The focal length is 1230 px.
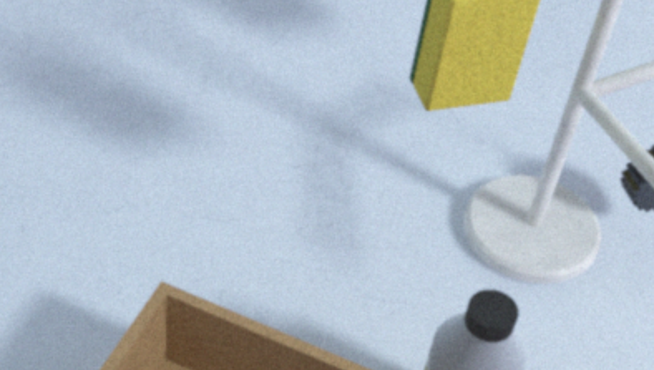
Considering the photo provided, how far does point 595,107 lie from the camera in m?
0.834

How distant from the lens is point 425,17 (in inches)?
30.04

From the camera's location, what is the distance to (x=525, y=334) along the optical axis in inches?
35.35

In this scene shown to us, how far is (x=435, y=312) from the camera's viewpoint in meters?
0.902

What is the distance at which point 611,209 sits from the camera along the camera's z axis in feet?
3.261

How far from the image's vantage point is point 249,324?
783mm

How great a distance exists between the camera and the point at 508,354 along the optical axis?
74.4 centimetres

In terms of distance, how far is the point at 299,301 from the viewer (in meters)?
0.896

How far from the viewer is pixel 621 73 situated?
0.860m
